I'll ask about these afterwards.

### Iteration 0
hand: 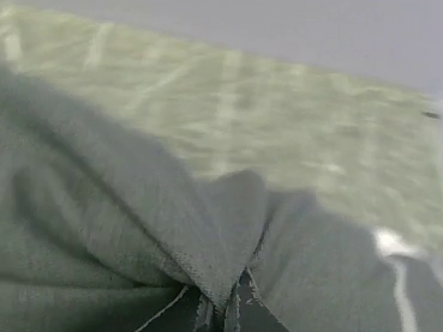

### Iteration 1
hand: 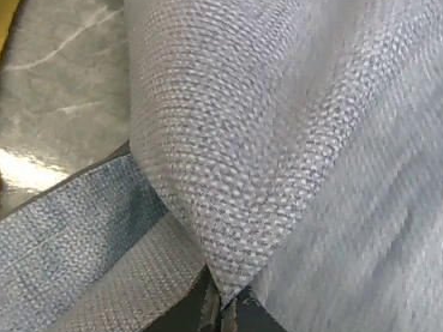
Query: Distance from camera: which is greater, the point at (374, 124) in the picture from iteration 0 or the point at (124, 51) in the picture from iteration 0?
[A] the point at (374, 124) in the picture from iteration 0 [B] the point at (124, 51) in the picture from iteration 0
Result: [A]
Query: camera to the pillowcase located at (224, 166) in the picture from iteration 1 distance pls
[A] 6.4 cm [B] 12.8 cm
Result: [B]
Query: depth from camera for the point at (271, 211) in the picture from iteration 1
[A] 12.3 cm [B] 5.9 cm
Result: [A]
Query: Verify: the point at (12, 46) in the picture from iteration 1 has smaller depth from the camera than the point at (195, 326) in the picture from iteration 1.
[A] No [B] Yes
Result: [A]
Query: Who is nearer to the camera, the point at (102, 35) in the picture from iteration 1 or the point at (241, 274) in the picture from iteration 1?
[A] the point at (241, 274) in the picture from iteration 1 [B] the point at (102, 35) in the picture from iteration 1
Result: [A]
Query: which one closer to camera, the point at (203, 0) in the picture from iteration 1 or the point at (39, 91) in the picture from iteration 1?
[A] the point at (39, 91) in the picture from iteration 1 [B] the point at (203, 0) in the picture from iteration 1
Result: [B]
